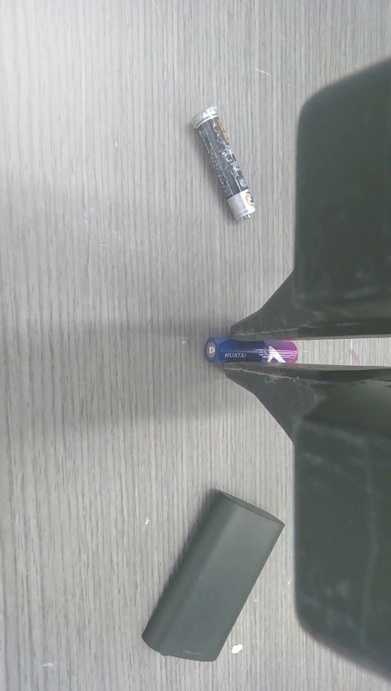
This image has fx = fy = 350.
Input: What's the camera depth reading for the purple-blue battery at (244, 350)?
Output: 0.136 meters
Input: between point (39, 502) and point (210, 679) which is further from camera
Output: Point (210, 679)
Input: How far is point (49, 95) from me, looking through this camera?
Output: 0.113 meters
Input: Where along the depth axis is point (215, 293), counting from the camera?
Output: 0.146 meters
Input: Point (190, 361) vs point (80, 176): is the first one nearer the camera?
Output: No
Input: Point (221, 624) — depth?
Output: 0.144 meters
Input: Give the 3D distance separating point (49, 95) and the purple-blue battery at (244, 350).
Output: 0.109 meters
